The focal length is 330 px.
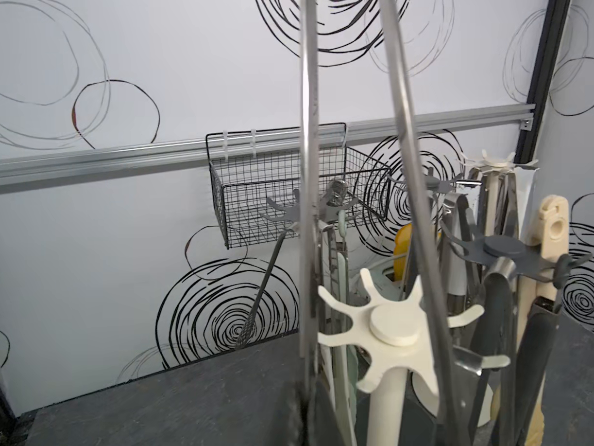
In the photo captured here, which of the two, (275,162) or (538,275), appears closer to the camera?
(538,275)

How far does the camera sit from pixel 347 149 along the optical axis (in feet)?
2.225

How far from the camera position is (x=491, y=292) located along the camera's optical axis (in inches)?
8.12

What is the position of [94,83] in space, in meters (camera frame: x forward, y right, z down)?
(0.488, -0.305, -0.198)

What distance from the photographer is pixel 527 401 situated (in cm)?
24.9

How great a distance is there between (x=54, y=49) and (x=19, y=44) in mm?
40

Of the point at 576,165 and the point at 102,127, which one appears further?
the point at 576,165

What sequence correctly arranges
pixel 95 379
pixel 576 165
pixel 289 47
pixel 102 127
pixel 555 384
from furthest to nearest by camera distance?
pixel 576 165, pixel 95 379, pixel 555 384, pixel 289 47, pixel 102 127

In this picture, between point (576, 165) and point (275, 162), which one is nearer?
point (275, 162)

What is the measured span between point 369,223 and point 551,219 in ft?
1.782

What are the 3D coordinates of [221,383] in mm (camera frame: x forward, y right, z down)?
(644, -145, 289)

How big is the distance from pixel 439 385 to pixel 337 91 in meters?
0.577

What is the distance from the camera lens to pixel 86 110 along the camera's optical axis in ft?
1.631

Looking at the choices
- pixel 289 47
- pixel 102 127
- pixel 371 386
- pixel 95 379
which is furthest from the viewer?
pixel 95 379

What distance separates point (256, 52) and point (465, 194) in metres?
0.397

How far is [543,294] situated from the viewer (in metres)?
0.235

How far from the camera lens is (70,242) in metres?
0.565

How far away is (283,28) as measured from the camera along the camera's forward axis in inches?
21.31

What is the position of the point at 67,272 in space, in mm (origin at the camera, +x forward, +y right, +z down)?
(581, -401, 79)

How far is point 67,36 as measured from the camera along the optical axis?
0.457 m

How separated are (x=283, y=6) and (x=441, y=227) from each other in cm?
43.2

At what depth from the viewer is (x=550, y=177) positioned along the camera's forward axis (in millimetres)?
788

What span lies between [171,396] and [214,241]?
278 mm
